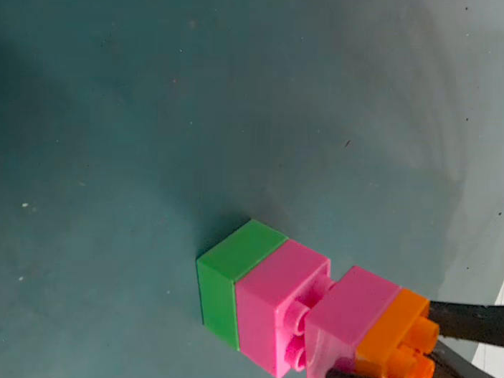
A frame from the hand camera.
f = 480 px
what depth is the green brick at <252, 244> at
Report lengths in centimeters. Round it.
around 18 cm
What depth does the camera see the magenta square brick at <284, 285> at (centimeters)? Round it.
around 16 cm
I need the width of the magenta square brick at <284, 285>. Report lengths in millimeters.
around 24 mm
